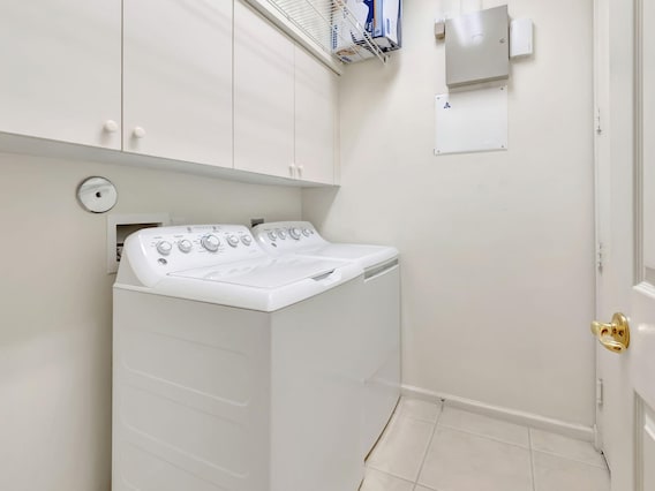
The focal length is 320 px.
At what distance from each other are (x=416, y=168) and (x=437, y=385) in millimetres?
1332

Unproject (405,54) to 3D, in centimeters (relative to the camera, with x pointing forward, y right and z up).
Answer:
(194, 48, 117)

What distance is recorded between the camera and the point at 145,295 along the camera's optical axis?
104 cm

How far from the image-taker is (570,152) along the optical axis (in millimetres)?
1562

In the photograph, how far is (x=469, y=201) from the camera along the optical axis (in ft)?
5.89

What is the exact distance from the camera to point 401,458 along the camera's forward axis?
1496 mm

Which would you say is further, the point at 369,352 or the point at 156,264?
the point at 369,352

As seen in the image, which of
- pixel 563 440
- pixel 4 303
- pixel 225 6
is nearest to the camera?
pixel 4 303

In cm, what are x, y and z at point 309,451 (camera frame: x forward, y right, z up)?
(97, -5, -62)

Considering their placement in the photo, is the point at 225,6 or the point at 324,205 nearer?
the point at 225,6

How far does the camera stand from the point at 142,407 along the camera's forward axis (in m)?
1.06

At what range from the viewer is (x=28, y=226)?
3.38ft

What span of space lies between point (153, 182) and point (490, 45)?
1794 mm

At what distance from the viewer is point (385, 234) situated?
2.03 m

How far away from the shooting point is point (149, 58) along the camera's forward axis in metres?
1.01

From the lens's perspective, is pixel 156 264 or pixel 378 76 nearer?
pixel 156 264

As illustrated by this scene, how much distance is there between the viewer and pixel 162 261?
1.11m

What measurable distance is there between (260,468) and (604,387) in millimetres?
1580

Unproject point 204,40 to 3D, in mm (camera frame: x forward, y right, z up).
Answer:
(1177, -442, 742)

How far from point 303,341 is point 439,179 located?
4.48ft

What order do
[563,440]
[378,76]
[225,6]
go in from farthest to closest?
1. [378,76]
2. [563,440]
3. [225,6]

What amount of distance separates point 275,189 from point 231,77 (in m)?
0.85

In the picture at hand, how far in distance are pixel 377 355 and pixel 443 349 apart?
560 mm
